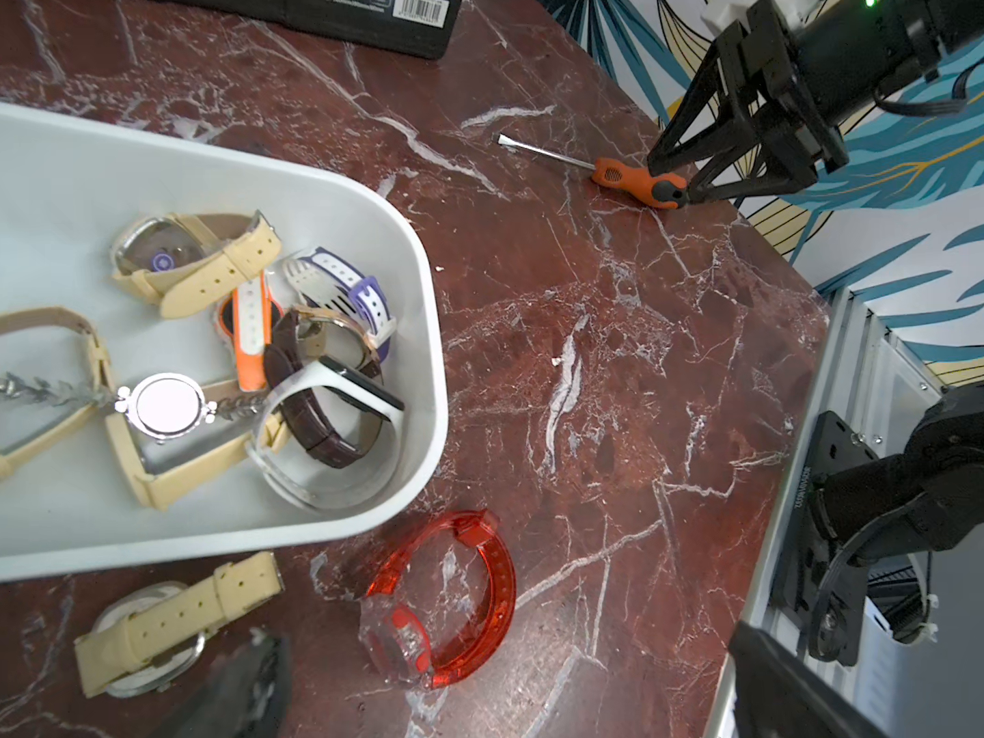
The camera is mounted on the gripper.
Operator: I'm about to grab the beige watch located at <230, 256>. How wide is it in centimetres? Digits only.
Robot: 7.3
